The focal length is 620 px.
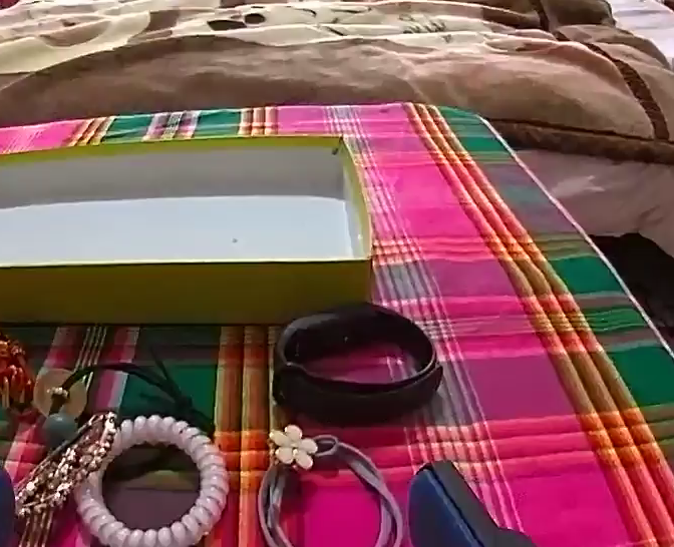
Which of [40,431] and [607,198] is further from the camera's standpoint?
[607,198]

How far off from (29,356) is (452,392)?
18.1cm

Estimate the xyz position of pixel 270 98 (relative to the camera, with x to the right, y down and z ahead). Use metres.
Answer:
(-0.086, -0.243, 0.832)

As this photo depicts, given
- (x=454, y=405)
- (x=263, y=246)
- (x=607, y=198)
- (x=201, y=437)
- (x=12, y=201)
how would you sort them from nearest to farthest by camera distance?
(x=201, y=437) < (x=454, y=405) < (x=263, y=246) < (x=12, y=201) < (x=607, y=198)

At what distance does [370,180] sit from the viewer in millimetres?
407

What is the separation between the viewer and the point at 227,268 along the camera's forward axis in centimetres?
25.2

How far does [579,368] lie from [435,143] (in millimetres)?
258

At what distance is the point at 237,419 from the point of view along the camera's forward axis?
0.222 m

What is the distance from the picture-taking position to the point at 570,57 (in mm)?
1021

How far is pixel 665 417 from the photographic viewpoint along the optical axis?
0.755 feet

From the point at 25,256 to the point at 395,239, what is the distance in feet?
0.677

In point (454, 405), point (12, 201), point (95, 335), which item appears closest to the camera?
point (454, 405)

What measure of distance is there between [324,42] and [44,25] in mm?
593

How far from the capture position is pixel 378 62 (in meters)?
0.944

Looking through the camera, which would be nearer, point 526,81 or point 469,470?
point 469,470

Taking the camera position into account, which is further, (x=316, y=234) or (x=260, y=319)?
(x=316, y=234)

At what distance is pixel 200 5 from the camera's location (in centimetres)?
140.9

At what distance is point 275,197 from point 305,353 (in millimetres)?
155

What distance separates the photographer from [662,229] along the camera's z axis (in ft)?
3.048

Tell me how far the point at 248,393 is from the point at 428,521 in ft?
0.462

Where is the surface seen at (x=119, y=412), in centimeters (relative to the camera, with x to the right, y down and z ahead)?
(-8.2, 5.3, 22.1)

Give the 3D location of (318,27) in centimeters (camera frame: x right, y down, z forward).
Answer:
(-2.0, -46.9, 111.9)

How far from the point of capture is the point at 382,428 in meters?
0.224
